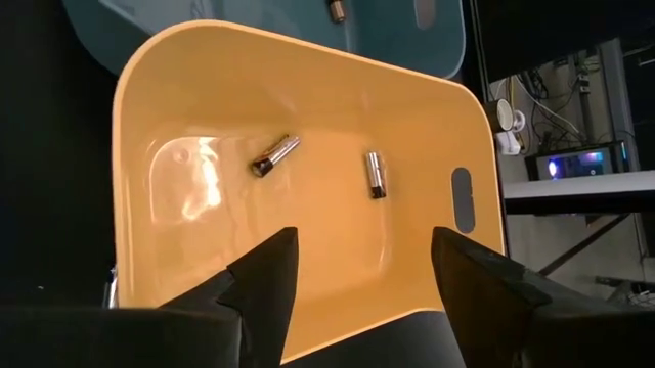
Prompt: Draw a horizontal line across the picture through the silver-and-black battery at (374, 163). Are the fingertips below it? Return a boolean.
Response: true

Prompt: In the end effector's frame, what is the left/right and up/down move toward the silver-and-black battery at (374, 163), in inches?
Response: right 1.4 in / down 1.8 in

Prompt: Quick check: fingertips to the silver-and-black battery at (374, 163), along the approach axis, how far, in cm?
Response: 23.8 cm

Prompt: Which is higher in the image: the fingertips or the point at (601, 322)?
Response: the fingertips

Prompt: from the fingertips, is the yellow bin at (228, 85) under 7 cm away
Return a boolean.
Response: false

